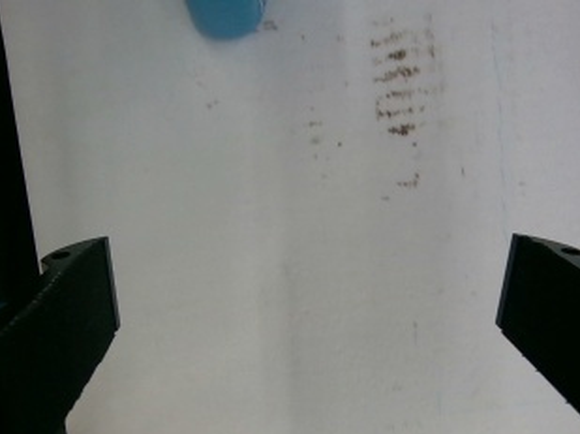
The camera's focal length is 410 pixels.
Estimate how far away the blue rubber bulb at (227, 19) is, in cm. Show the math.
Physical span ≈ 4.0 cm
Endpoints: (192, 19), (259, 19)
Apparent span = 259 − 192 = 67 px
Distance from the camera = focal length × physical span / apparent span = 410 × 4.0 / 67 = 24.5 cm
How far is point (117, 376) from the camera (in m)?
0.267
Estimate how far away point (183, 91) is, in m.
0.251
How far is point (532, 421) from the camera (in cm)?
27.1
